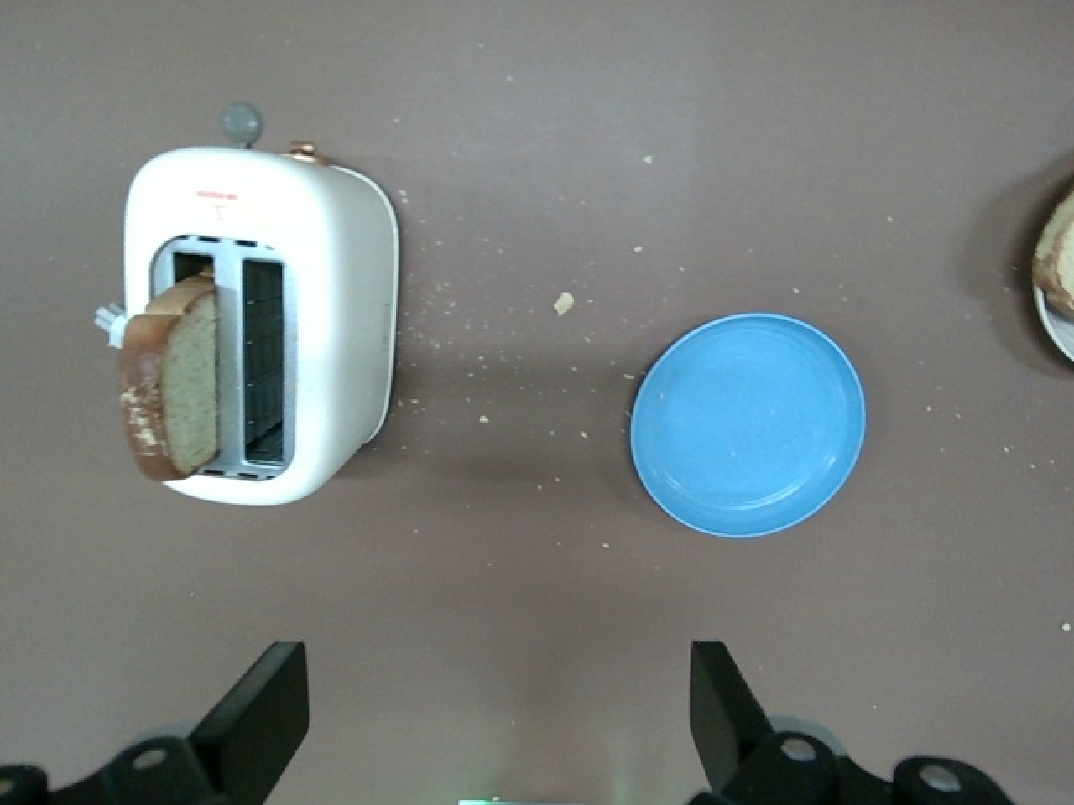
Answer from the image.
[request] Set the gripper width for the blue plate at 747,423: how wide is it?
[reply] About 19.9 cm.
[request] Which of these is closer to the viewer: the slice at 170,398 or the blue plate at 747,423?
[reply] The slice.
